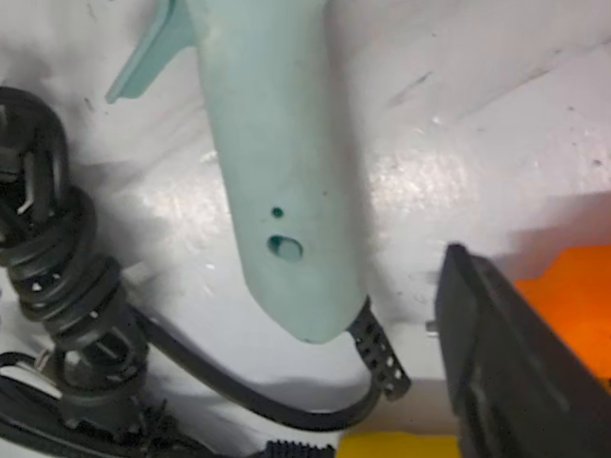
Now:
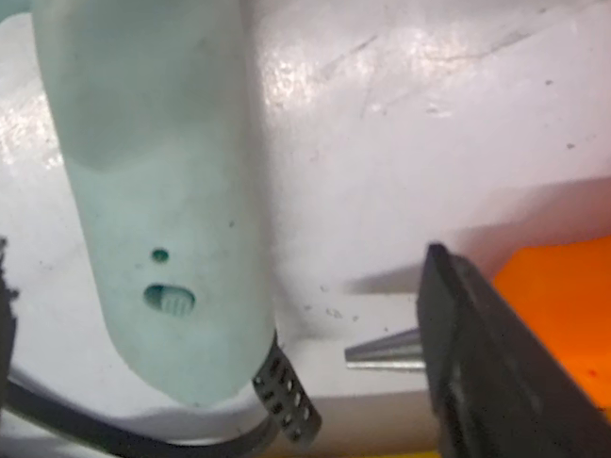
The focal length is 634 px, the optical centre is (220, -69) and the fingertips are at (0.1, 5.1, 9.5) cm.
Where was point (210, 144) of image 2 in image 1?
[307, 131]
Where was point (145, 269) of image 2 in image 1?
[268, 222]
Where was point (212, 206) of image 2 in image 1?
[310, 177]
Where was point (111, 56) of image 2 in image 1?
[241, 68]
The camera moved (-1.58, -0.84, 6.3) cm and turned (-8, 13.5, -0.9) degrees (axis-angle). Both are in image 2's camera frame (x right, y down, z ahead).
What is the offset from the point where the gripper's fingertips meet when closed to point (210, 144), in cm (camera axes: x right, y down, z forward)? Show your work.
Same point in image 1: (307, 131)
Lens distortion: small
Without the rotation = (307, 131) rotated by (8, -13.5, 0.9) degrees = (154, 36)
Disparity in y = 36 − 144 = -108 px
Pixels from centre = 36 − (-69) = 105 px
Depth = (focal length × move down − pixels from centre × move ahead) / disparity = (634 × (-0.84) − 105 × 6.3) / (-108) = (-532.56 − 661.5) / (-108) = -1194.06 / (-108) = 11.1 cm
Right of the camera ≈ -0.2 cm
Down from the camera ≈ 3.5 cm
Offset = (right, down, depth) − fingertips = (-0.2, 3.5, 11.1) − (0.1, 5.1, 9.5) = (-0.3, -1.6, 1.6) cm
Would closing now pinch that exact spot? no
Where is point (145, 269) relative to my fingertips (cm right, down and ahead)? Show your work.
Same point in image 1: (268, 222)
Lens distortion: small
Without the rotation = (268, 222) rotated by (8, -13.5, 0.9) degrees = (115, 122)
Disparity in y = 122 − 269 = -147 px
Pixels from centre = 122 − (-69) = 191 px
Depth = (focal length × move down − pixels from centre × move ahead) / disparity = (634 × (-0.84) − 191 × 6.3) / (-147) = (-532.56 − 1203.3) / (-147) = -1735.86 / (-147) = 11.8 cm
Right of the camera ≈ -1.4 cm
Down from the camera ≈ 5.9 cm
Offset = (right, down, depth) − fingertips = (-1.4, 5.9, 11.8) − (0.1, 5.1, 9.5) = (-1.5, 0.8, 2.3) cm
Would closing now pinch that exact spot? no
